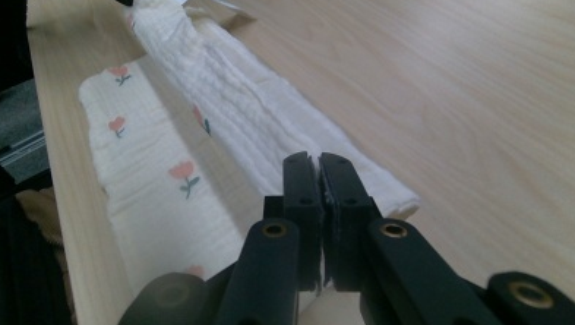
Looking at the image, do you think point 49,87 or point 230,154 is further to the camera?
point 49,87

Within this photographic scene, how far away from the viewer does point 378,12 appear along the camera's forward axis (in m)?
0.296

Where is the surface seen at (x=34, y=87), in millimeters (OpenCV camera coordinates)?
(-1202, -358, 1489)

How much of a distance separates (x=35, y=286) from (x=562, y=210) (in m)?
0.346

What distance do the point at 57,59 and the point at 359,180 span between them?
0.371 m

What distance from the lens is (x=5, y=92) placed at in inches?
58.74

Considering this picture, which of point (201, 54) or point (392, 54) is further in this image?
point (392, 54)

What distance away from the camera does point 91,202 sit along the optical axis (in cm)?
21.4

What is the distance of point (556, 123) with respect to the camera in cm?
20.1

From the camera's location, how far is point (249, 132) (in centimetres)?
17.3

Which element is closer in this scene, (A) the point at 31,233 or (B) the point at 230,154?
(B) the point at 230,154

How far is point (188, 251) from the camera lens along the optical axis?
18.4cm

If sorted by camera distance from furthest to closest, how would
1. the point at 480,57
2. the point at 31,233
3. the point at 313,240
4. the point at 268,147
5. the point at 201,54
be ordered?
the point at 31,233 → the point at 480,57 → the point at 201,54 → the point at 268,147 → the point at 313,240

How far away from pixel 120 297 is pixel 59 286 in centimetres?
11.6

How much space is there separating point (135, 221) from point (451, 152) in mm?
203

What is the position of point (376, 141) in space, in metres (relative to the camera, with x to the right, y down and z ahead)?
(0.059, -0.014, 0.212)

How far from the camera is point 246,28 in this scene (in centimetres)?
30.9

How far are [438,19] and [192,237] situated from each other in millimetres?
270

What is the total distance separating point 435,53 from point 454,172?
0.114 meters

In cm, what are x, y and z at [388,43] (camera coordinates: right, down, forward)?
(8.6, -10.1, 26.8)

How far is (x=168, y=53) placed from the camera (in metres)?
0.223

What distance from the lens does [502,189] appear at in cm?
18.1

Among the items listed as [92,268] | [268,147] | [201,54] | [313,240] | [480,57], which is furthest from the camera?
[480,57]
